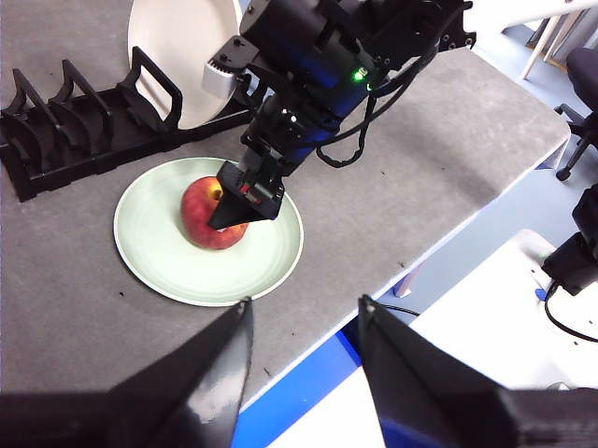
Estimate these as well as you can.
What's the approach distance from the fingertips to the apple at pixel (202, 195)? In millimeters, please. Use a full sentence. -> Projected onto the approach axis, the distance from the fingertips to the apple at pixel (202, 195) comes to 295 millimeters.
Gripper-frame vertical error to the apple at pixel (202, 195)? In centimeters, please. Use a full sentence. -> For the arm to point straight at the apple at pixel (202, 195), its up/down shift in the tool frame is 5.0 centimeters down.
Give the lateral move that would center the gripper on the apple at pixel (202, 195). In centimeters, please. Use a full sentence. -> Compared with the fingertips, the apple at pixel (202, 195) sits off to the side by 10.4 centimeters left.
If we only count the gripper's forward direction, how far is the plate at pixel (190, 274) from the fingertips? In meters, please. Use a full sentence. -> The remaining forward travel before the fingers are even with the plate at pixel (190, 274) is 0.277 meters.
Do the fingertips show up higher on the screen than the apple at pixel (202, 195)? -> No.
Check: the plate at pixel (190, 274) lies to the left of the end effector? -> Yes.
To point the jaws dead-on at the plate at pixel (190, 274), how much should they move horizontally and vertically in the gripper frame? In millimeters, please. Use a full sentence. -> To line the gripper up with the plate at pixel (190, 274) in its own frame, it should move 119 millimeters left and 130 millimeters down.
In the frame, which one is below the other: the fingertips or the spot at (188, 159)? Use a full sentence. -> In the frame, the fingertips are below the spot at (188, 159).
